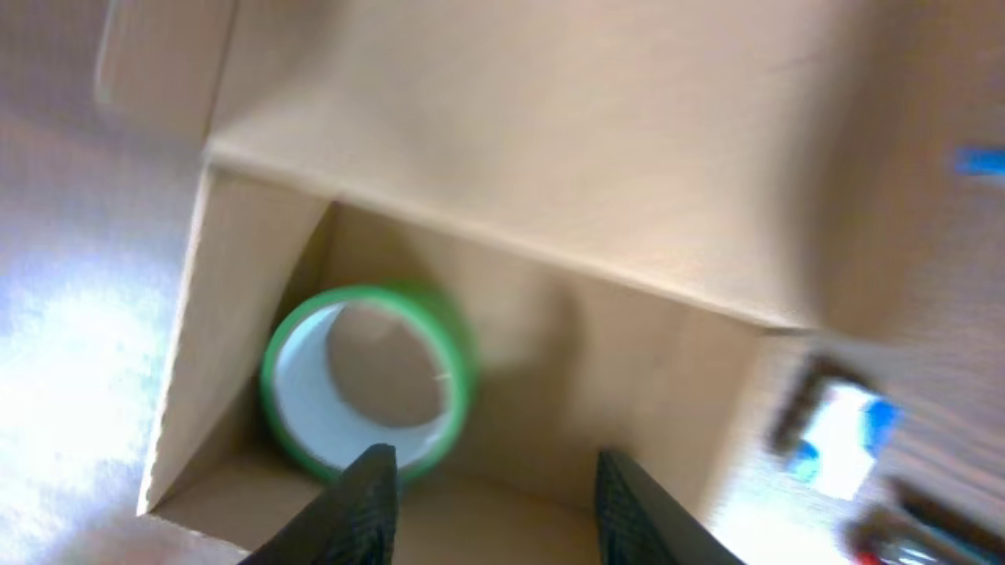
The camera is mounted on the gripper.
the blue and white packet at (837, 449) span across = 3.6 centimetres
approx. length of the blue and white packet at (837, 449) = 5.3 centimetres
